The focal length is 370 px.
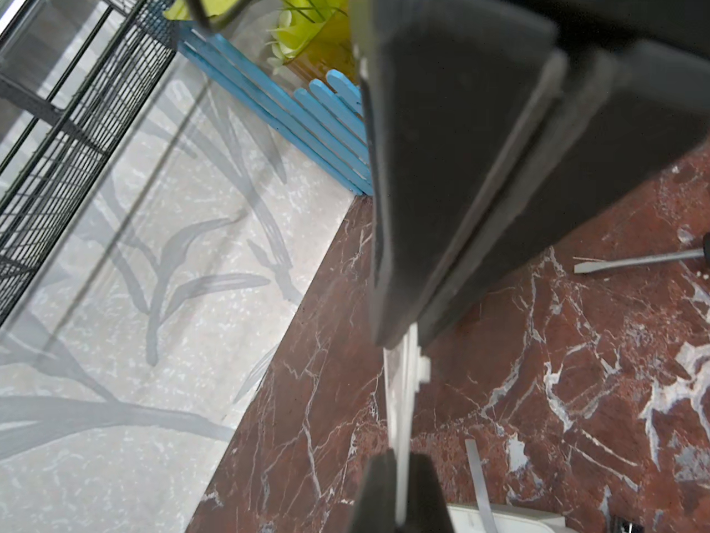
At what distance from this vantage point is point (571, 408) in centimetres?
22.1

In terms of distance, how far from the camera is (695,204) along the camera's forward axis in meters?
0.212

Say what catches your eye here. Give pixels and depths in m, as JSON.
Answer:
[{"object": "white cover plate", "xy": [404, 410], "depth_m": 0.086}]

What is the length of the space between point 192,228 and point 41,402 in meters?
0.237

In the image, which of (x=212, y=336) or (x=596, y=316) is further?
(x=212, y=336)

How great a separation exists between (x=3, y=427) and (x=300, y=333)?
0.317 meters

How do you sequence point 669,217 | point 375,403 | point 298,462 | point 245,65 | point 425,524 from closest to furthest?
point 425,524 → point 669,217 → point 375,403 → point 245,65 → point 298,462

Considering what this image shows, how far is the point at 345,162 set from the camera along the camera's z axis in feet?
1.562

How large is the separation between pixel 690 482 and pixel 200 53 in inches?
19.82

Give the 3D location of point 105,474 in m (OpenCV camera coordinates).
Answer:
(-0.302, 0.238, 0.501)

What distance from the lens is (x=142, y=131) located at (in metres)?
0.467

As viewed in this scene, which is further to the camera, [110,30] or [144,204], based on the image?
[144,204]

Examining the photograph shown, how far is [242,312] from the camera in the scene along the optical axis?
1.807ft

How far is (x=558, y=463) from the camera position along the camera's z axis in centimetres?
21.4

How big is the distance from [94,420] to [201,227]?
246 mm

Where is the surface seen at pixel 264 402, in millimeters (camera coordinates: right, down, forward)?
(-113, 165, 505)

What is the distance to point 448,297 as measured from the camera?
0.077 metres

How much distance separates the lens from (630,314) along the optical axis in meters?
0.216
